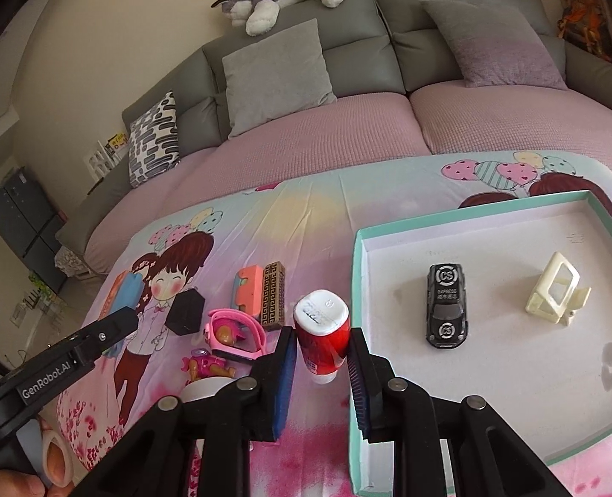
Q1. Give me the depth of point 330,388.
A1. The depth is 191 mm.

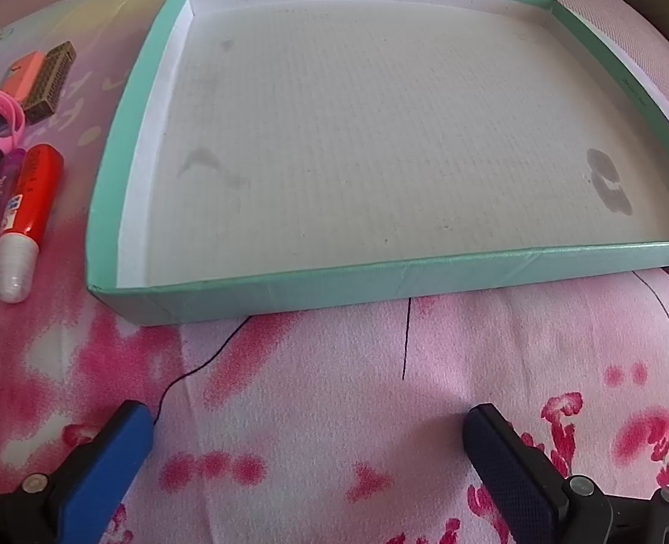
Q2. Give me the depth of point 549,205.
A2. The depth is 140 mm.

